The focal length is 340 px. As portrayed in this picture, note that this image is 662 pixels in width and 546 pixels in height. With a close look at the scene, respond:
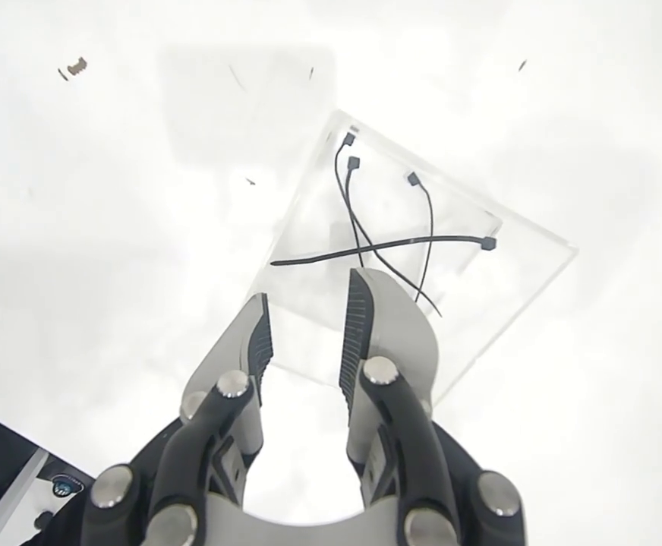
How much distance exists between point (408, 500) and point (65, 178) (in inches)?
7.05

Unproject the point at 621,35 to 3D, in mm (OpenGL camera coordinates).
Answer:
(101, 83, -134)

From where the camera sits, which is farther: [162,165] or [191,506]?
[162,165]

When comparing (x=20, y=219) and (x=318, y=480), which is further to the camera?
(x=318, y=480)

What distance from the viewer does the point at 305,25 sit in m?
0.128

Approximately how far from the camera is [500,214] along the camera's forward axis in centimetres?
15.8

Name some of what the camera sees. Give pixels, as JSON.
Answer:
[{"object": "clear tray", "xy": [510, 300]}]

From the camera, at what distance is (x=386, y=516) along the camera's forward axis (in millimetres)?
58

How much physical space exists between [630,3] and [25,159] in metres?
0.239

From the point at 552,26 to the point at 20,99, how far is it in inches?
8.03

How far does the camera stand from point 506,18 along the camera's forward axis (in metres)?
0.130

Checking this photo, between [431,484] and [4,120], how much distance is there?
0.200 m

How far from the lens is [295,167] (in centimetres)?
14.7

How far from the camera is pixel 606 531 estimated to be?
251mm

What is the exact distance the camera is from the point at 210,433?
0.070 meters

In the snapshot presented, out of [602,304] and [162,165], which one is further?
[602,304]

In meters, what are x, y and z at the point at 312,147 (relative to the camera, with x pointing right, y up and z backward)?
(-0.009, 0.052, -0.144)

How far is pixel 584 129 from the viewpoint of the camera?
0.145m
